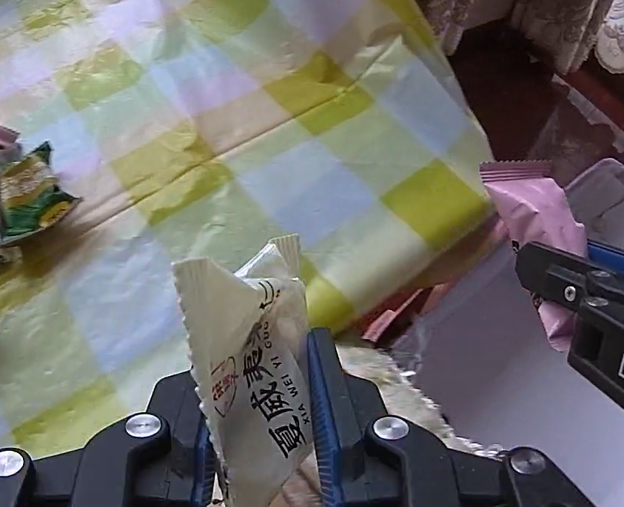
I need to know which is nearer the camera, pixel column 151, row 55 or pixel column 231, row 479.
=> pixel column 231, row 479
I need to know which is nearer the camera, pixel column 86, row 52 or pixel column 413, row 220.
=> pixel column 413, row 220
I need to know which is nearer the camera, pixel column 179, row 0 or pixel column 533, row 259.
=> pixel column 533, row 259
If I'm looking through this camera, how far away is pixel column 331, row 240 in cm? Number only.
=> 23.7
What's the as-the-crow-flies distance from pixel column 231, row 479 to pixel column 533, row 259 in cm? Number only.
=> 12.8
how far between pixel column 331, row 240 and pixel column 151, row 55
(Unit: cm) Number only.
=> 19.1
